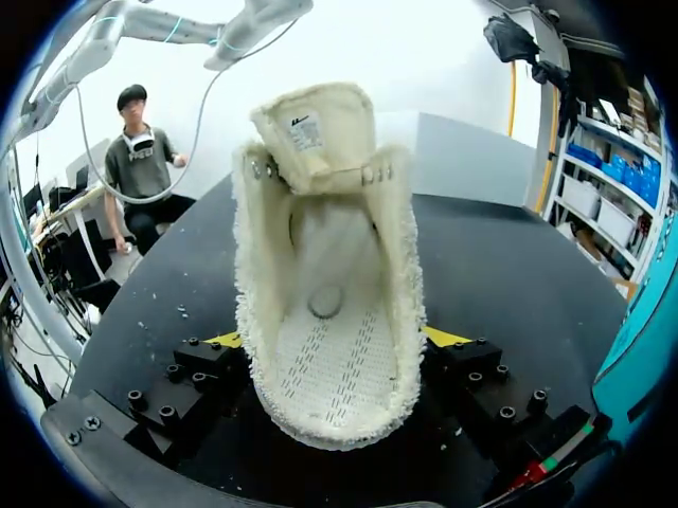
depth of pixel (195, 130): 119.3 centimeters.
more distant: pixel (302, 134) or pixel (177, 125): Pixel (177, 125).
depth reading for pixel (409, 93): 123.2 centimeters.
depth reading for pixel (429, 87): 119.3 centimeters.
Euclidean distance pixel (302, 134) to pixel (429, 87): 165.3 centimeters.
